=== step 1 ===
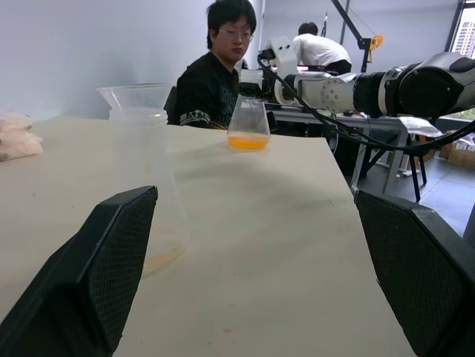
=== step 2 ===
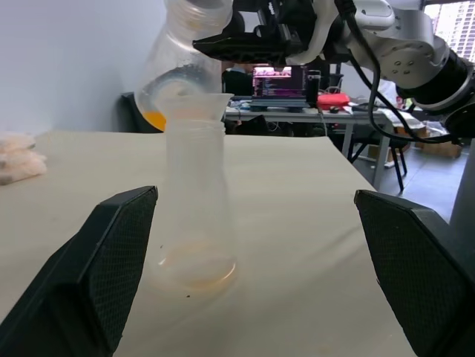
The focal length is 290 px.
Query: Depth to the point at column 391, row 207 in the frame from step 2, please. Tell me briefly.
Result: Roughly 3 inches.
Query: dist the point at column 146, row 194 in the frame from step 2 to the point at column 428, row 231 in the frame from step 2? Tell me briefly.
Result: Straight line: 3 inches.
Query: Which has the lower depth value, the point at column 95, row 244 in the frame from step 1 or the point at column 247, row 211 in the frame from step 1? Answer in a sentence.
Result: The point at column 95, row 244 in the frame from step 1 is closer.
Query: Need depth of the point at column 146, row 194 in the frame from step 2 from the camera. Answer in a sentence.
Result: The camera is 4 inches from the point at column 146, row 194 in the frame from step 2.
